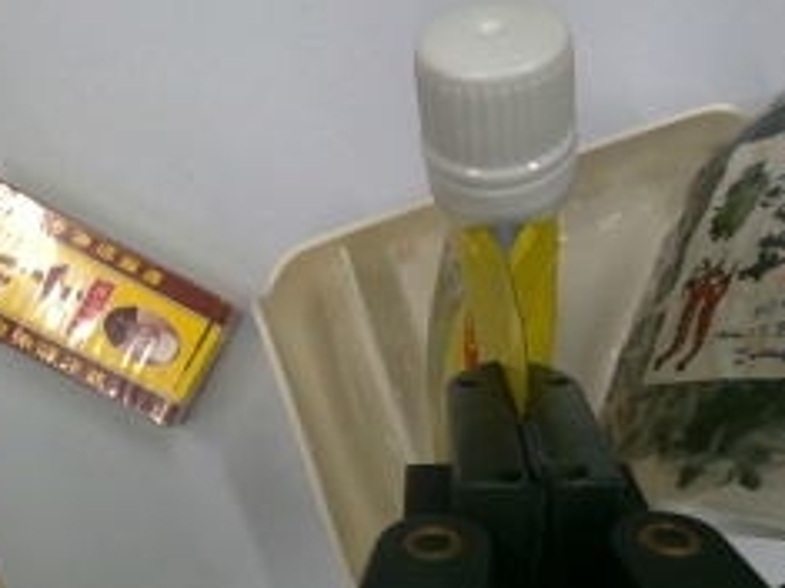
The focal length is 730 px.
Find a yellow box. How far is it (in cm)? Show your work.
Position in the image: (28, 275)
Edge pixels: (38, 359), (104, 235)
Apparent size = √((104 − 38)² + (359 − 235)²) = 140 px
Physical size ≈ 5.8 cm
Depth = focal length × physical size ÷ apparent size = 730 × 5.8 ÷ 140 = 30.2 cm
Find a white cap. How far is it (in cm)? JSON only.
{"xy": [492, 61], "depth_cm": 8.6}
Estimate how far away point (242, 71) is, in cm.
33.3
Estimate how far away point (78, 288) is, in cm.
29.9
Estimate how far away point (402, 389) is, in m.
0.335
